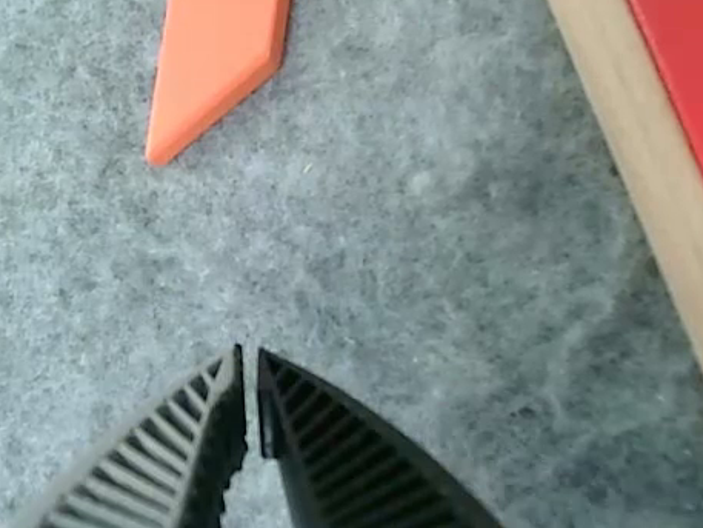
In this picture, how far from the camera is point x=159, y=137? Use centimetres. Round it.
15 centimetres.
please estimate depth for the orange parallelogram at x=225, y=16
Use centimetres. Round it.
14 centimetres.
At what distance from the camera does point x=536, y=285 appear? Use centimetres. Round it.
13 centimetres.
